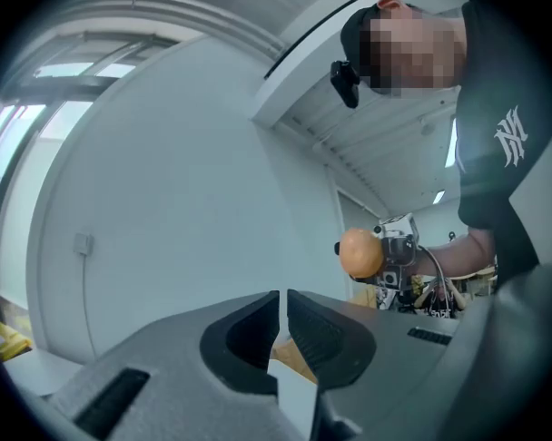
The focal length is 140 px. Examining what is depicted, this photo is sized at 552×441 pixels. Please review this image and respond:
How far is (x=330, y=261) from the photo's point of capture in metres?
1.32

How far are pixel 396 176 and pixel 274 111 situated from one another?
272.6cm

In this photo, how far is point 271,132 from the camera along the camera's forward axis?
1224mm

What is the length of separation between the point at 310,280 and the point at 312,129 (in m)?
1.72

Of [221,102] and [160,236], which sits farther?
[221,102]

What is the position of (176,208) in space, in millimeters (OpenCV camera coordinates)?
(-505, -64, 610)

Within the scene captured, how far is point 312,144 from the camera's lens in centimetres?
149.2

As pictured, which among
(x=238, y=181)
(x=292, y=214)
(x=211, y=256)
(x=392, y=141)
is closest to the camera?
(x=211, y=256)

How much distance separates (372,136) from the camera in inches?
57.78

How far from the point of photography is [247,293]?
729mm

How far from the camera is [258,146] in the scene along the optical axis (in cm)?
107.1

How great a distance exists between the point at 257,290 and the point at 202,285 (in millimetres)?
326

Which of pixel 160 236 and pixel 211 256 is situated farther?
pixel 211 256

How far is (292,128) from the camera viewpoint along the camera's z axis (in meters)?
1.31

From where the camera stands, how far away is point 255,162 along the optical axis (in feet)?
3.31

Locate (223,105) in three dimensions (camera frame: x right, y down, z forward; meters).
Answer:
(-0.450, -0.989, 0.940)

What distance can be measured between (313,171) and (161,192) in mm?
1487

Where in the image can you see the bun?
[360, 253]
